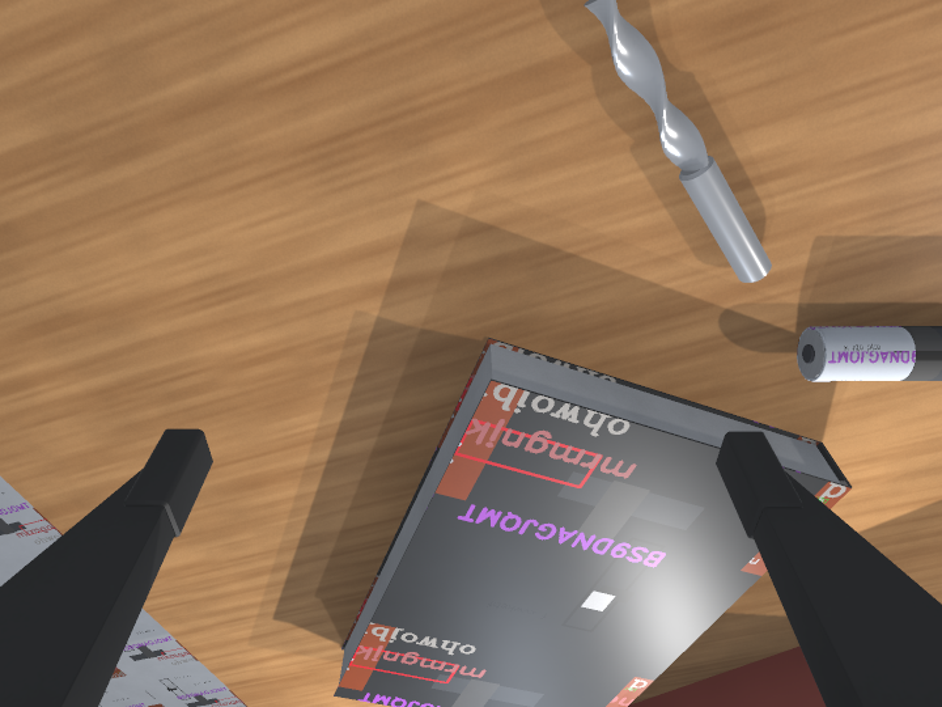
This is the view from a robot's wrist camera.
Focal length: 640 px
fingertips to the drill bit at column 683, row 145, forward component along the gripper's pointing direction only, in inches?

Something like 4.3 in.

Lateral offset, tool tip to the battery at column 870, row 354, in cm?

It comes to 14.8 cm right.

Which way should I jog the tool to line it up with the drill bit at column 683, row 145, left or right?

right

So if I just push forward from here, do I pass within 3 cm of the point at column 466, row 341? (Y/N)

N

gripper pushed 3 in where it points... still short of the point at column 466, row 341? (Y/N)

Y

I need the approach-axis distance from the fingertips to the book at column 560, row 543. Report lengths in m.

0.089 m from the fingertips.

